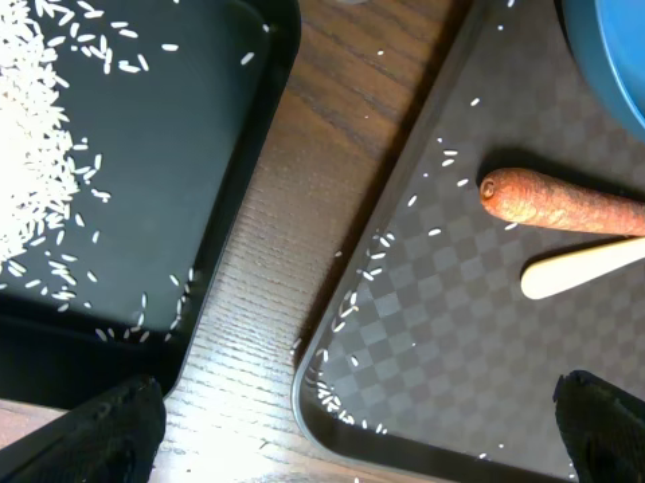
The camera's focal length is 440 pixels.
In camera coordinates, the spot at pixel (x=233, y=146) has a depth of 19.9 cm.
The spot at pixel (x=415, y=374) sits 24.7 cm from the camera.
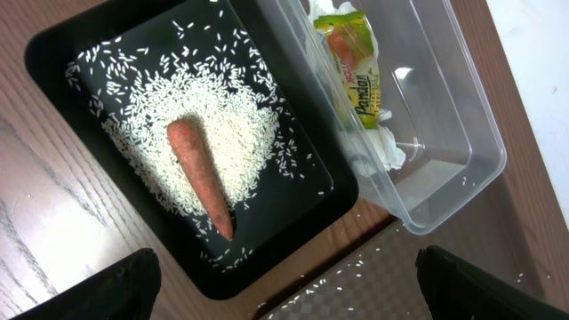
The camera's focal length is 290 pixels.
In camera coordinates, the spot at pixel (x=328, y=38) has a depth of 29.7 cm.
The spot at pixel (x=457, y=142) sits 31.7 cm from the camera.
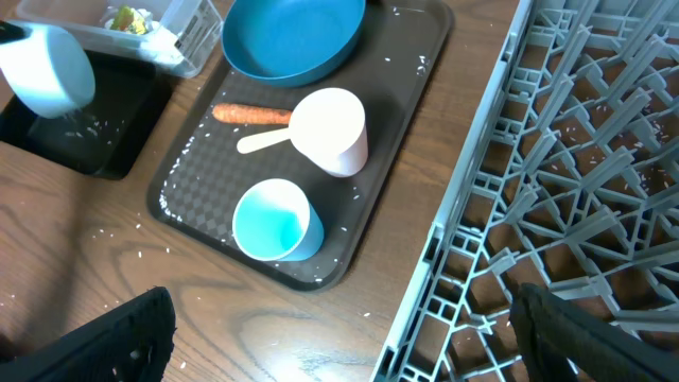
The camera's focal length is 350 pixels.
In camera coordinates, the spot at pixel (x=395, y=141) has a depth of 40.2 cm.
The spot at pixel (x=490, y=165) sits 36.3 cm from the camera.
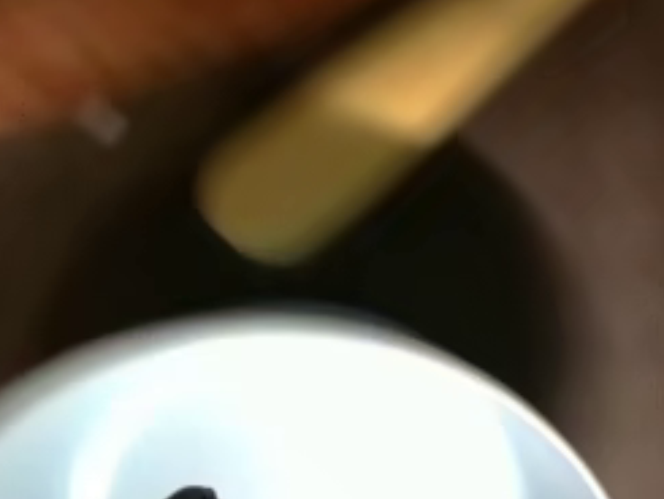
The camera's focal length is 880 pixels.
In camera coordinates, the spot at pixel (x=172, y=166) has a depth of 16.9 cm.
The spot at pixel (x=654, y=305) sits 17.1 cm from the camera.
